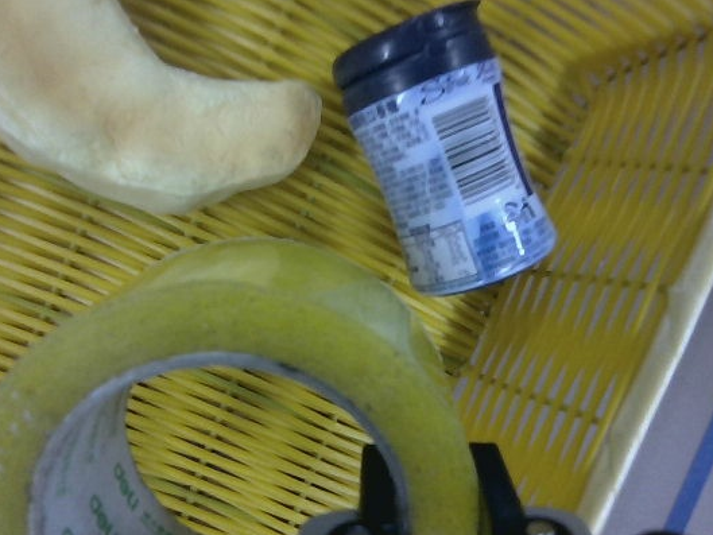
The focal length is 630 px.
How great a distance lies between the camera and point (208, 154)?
0.185 meters

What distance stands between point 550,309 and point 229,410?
0.402 feet

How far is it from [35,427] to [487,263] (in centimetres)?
11.9

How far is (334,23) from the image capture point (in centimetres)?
21.4

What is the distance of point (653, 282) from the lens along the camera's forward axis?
0.180 m

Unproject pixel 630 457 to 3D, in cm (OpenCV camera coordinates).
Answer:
(7.9, 5.5, 17.8)

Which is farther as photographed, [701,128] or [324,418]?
[324,418]

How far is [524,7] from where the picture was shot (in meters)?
0.209

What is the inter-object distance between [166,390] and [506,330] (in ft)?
0.412

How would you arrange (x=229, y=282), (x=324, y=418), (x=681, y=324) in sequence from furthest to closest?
(x=324, y=418) → (x=681, y=324) → (x=229, y=282)

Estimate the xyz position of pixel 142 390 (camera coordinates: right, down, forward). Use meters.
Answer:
(-0.078, 0.045, 0.232)

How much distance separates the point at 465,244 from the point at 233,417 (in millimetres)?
114

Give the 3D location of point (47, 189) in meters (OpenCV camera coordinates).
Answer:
(-0.106, -0.027, 0.219)

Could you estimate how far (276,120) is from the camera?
0.193m

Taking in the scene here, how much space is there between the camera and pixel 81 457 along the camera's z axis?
0.155 meters

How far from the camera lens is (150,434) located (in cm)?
23.5

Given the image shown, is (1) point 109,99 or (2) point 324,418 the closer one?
(1) point 109,99

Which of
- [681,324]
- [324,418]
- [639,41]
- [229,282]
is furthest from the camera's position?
[324,418]

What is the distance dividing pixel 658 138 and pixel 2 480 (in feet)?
0.644

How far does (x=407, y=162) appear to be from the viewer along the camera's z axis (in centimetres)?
18.0

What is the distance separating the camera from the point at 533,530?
4.43 inches

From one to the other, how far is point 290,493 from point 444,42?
17.1cm

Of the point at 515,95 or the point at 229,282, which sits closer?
the point at 229,282
